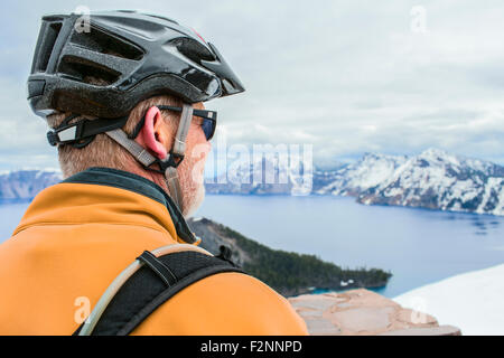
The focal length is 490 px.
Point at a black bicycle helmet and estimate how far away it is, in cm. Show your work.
Position in the image: (122, 65)
Opposite edges: (33, 65), (227, 65)
Size in pixels = 227 − 33 = 194 px
Physical size ≈ 26.2 cm
Depth = focal length × physical size ÷ size in pixels = 490 × 26.2 ÷ 194 = 66.2 cm
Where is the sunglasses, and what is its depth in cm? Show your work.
Position in the image: (203, 114)
Opposite edges: (158, 105), (216, 125)
Size in pixels = √((216 − 158)² + (125 − 105)²) = 61 px
Physical size ≈ 8.8 cm
Depth = focal length × physical size ÷ size in pixels = 490 × 8.8 ÷ 61 = 70.7 cm
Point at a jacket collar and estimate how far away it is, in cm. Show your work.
Position in the image: (137, 188)
Opposite edges: (89, 168), (197, 239)
Size in pixels = √((197 − 89)² + (239 − 168)²) = 129 px
Physical size ≈ 15.1 cm
Depth = focal length × physical size ÷ size in pixels = 490 × 15.1 ÷ 129 = 57.4 cm
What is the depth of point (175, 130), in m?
0.653
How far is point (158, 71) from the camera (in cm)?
65.5
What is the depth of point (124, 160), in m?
0.614
